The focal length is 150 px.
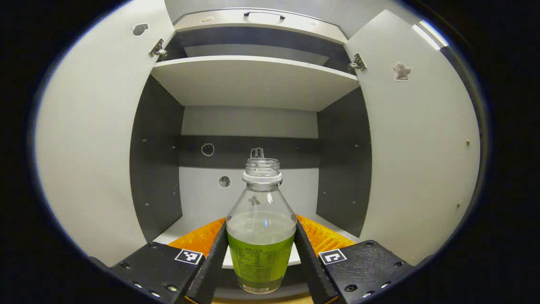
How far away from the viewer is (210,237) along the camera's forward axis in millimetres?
97

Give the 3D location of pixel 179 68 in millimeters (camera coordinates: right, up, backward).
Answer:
(-184, 195, -230)

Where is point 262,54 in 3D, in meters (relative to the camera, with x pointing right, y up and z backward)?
(-0.021, 0.340, -0.381)

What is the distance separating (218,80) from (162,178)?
1.014 feet

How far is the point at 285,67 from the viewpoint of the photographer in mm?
267

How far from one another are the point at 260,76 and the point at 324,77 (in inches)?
5.69

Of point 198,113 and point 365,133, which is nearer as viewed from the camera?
point 365,133

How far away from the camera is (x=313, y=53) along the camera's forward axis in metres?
0.362

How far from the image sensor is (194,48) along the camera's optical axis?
0.303 m

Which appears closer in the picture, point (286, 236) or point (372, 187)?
point (286, 236)

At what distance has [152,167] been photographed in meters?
0.272

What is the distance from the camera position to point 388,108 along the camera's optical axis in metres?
0.212

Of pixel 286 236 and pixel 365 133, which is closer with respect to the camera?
pixel 286 236

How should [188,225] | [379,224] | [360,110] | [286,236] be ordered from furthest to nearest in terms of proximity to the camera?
[188,225] > [360,110] > [379,224] > [286,236]

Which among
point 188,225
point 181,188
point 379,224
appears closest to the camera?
point 379,224

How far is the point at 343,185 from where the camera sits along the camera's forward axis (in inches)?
14.75

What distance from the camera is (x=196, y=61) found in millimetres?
221

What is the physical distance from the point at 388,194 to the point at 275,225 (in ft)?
0.815

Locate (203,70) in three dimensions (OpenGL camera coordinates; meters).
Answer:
(-0.138, 0.195, -0.258)

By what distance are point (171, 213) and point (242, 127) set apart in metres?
0.374

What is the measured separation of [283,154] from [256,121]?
0.151 meters

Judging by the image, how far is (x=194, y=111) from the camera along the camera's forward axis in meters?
0.448

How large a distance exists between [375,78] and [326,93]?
0.527ft
